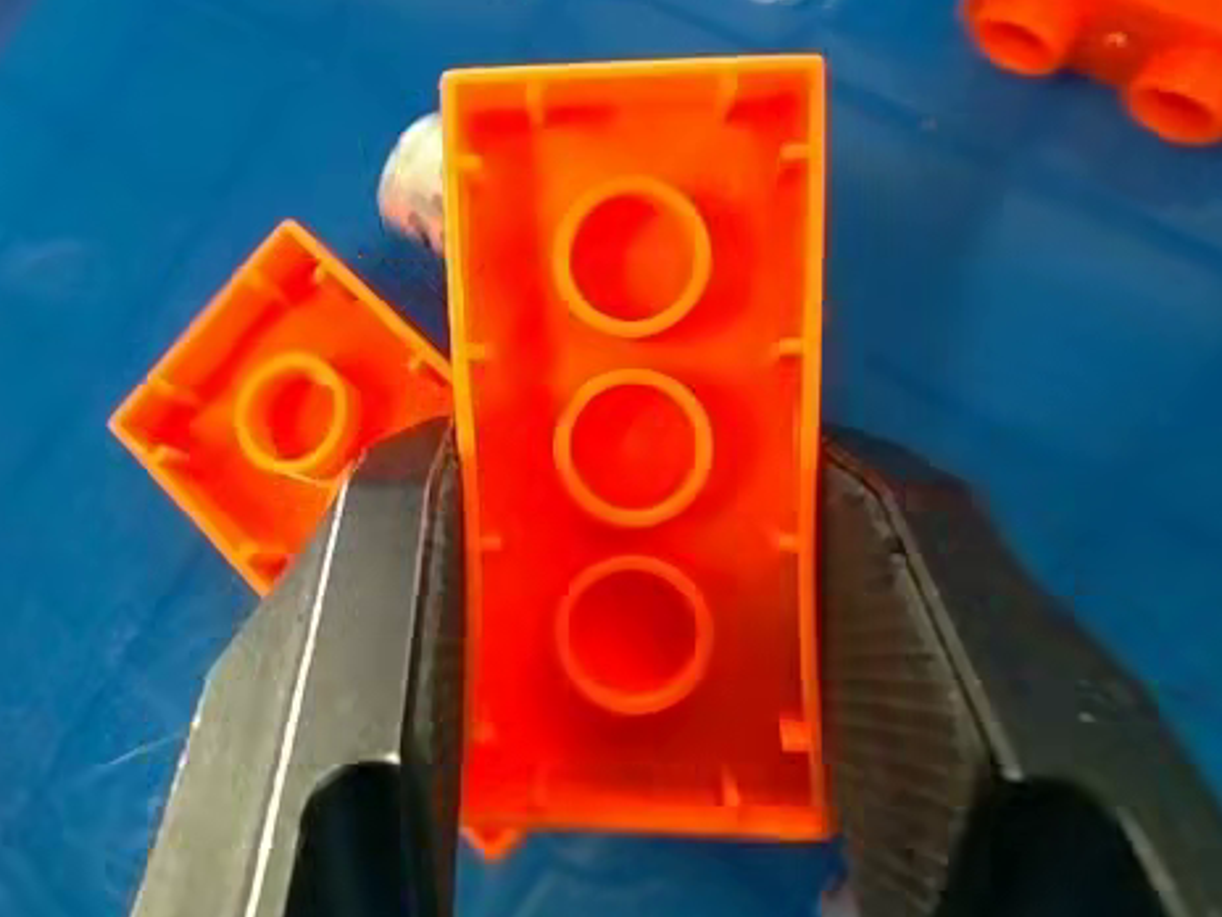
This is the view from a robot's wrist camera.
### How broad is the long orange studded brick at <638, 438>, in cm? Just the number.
3.0

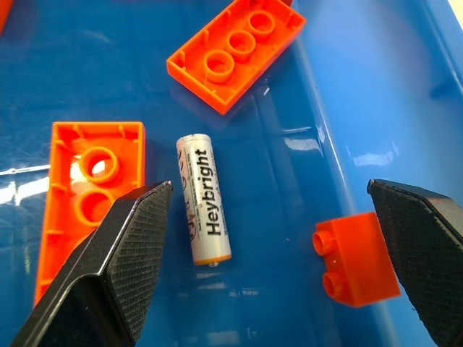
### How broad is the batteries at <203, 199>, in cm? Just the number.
1.4

